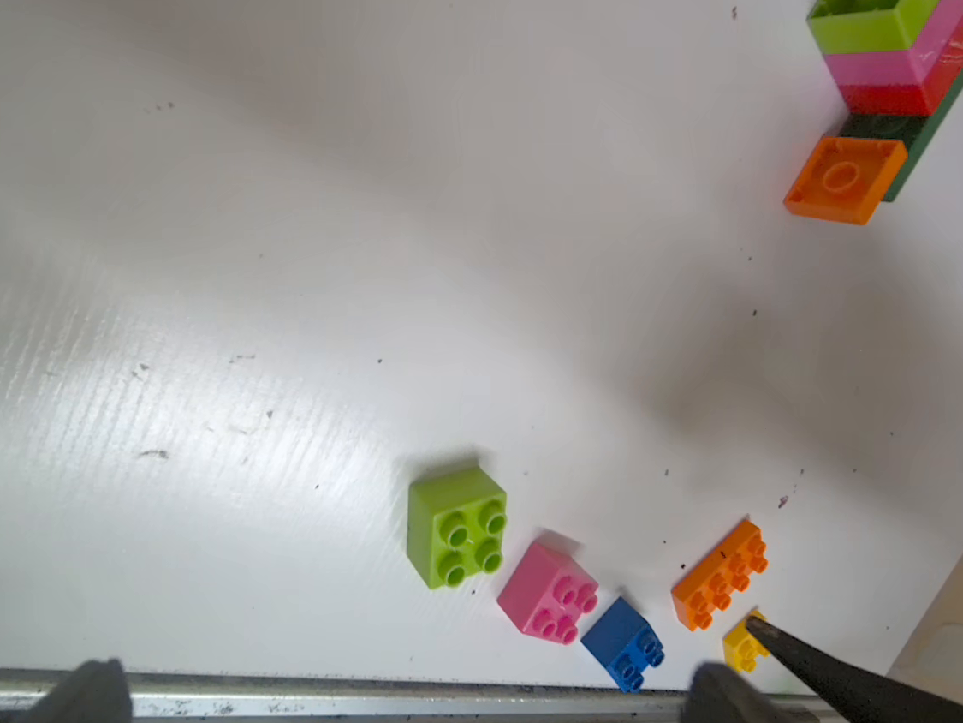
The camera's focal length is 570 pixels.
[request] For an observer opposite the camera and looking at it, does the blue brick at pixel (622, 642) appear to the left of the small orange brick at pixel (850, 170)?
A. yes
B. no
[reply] B. no
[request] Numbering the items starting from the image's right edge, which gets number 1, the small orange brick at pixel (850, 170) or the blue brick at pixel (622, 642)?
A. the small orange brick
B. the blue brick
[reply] A. the small orange brick
